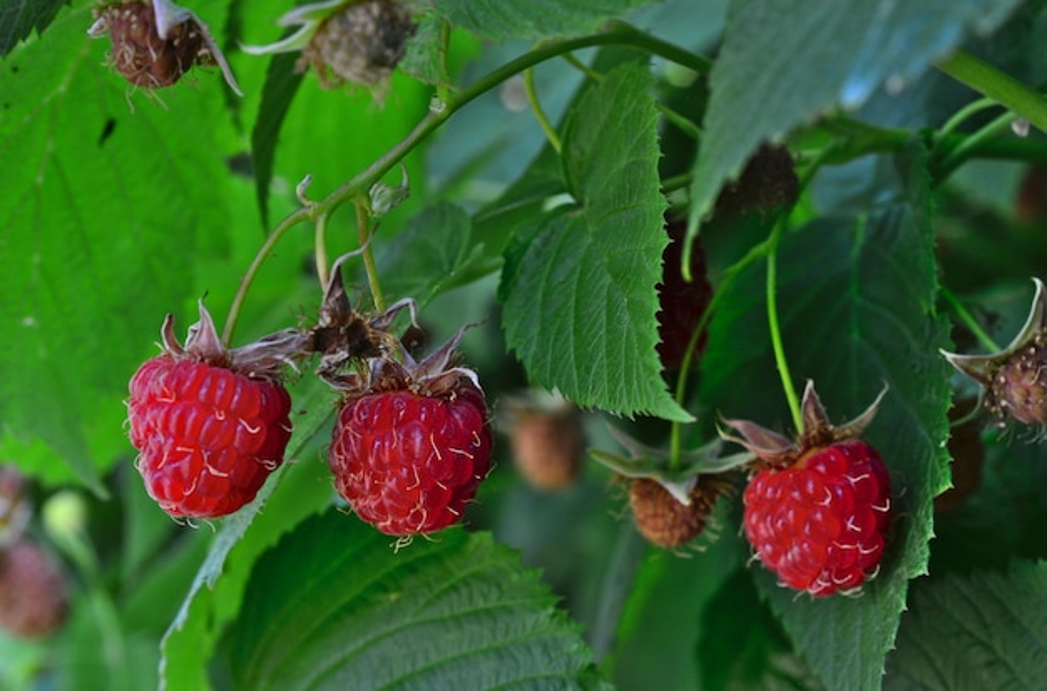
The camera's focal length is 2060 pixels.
the ripe red raspberry at (x=817, y=501) distance from viewpoint: 25.5 centimeters
the hanging berry cluster at (x=372, y=439) range from camera: 24.7 centimeters
the thin green stem at (x=434, y=122) z distance from camera: 24.8 centimeters
